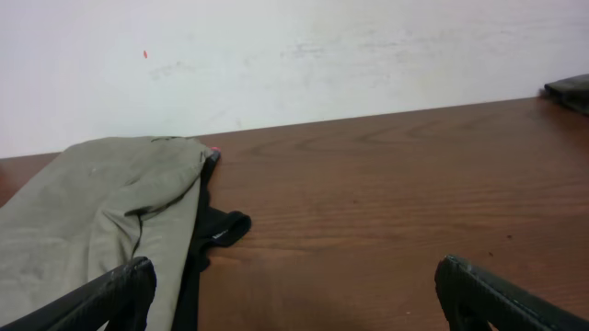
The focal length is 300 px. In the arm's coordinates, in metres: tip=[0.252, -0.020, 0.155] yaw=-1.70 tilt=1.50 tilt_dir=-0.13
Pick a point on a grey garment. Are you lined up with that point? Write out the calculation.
Grey garment: at (103, 211)
Going straight down, the gripper lands: below the picture
Error right in the picture ≈ -0.202 m
Error up in the picture ≈ 0.171 m
Picture right, in the arm's axes = (cos(yaw), sin(yaw)) = (cos(-1.70), sin(-1.70)) = (-0.129, -0.992)
Picture up, in the arm's axes = (-sin(yaw), cos(yaw)) = (0.992, -0.129)
Move = error right · picture right + error up · picture up = -0.202 · (-0.129, -0.992) + 0.171 · (0.992, -0.129) = (0.196, 0.178) m
Target = tip + move = (0.252, -0.020) + (0.196, 0.178) = (0.448, 0.158) m
Length of the move = √(0.196² + 0.178²) = 0.265 m
Lined up (within 0.02 m)? 0.265 ≥ 0.02, so no
